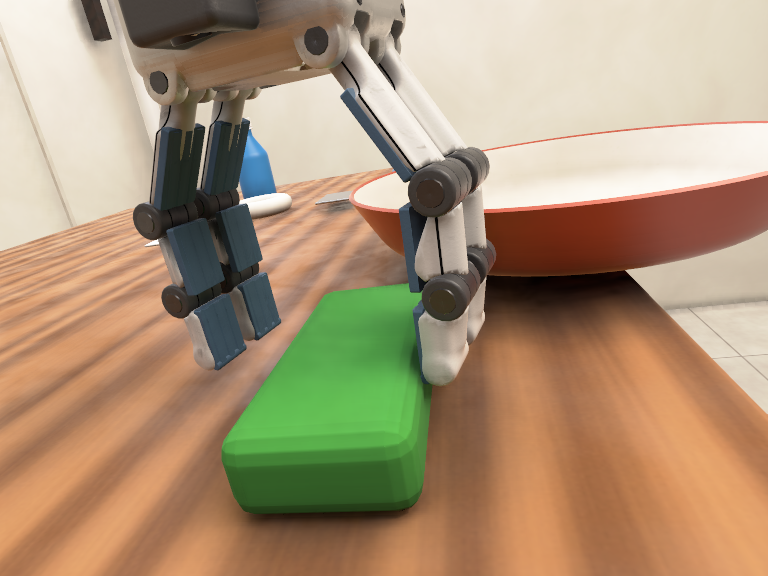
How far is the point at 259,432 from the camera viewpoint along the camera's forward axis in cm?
14.7

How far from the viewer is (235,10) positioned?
0.13 meters

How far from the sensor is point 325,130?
1914mm

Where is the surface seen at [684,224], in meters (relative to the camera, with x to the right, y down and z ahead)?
(0.133, -0.028, 0.221)

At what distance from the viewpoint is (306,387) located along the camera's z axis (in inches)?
6.54

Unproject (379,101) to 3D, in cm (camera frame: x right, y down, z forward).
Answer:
(-0.1, -5.4, 14.6)

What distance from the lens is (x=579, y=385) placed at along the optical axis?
0.635 ft

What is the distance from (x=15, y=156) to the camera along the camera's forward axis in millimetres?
1369

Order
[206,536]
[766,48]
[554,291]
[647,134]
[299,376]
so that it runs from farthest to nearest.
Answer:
[766,48] → [647,134] → [554,291] → [299,376] → [206,536]

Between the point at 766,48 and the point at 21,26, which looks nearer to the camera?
the point at 21,26

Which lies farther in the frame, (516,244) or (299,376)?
(516,244)

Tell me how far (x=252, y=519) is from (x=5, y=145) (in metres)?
1.60

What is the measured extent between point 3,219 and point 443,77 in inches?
56.23

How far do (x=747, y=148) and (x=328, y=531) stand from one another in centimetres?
38.8

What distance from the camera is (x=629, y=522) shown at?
0.430 feet

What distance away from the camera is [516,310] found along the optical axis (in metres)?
0.27

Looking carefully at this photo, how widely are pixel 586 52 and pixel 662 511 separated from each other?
1.90 m

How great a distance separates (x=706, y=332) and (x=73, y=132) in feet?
7.32

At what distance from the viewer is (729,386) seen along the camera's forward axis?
0.582ft

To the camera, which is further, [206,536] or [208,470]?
[208,470]

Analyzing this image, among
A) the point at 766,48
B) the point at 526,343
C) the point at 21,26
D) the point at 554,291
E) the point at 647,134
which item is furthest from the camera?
the point at 766,48

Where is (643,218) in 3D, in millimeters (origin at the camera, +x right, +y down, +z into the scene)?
(113, -30, 217)

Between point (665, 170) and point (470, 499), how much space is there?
376 mm
